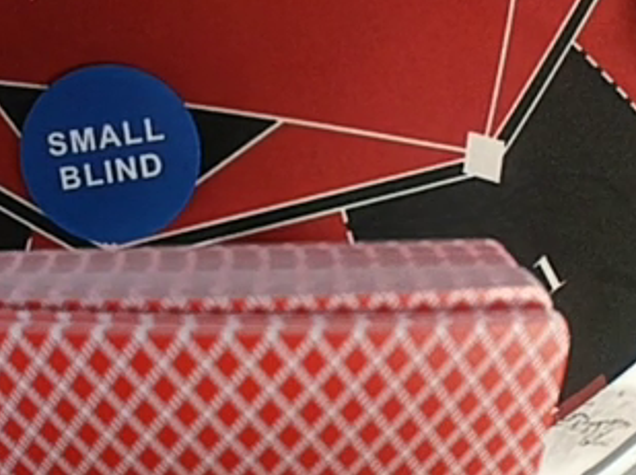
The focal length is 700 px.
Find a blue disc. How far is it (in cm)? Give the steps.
Position in the image: (110, 144)
Edge pixels: (46, 90), (174, 218)
Apparent size = √((174 − 46)² + (218 − 90)²) = 181 px
True size ≈ 4.9 cm
Distance = focal length × true size / apparent size = 700 × 4.9 / 181 = 19.0 cm
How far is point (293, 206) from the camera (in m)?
0.194
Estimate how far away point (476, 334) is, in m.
0.061
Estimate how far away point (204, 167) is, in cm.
18.9
